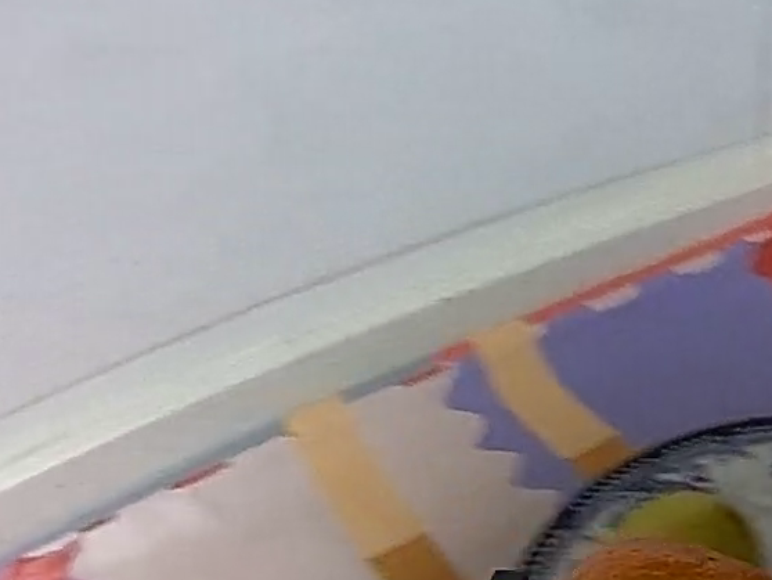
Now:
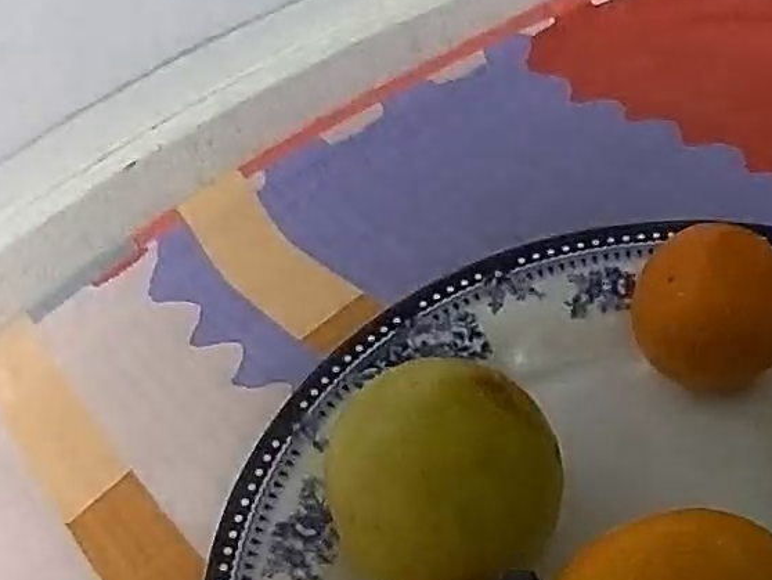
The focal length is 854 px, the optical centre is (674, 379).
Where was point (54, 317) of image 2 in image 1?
[364, 403]
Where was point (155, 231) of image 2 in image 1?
[452, 354]
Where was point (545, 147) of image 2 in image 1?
[761, 340]
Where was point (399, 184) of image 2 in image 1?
[647, 353]
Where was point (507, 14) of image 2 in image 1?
[738, 222]
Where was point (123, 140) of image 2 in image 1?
[439, 279]
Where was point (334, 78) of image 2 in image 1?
[603, 258]
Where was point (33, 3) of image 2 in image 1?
[387, 160]
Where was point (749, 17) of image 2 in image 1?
out of view
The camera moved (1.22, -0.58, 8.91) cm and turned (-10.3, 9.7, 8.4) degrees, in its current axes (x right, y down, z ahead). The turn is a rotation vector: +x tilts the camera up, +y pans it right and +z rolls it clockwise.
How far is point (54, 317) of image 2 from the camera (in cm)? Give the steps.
Match in image 1: (364, 403)
Lens distortion: too large to triangulate
Depth ≈ 21.4 cm
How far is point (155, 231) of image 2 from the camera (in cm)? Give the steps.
Match in image 1: (452, 354)
Lens distortion: too large to triangulate
Depth ≈ 23.8 cm
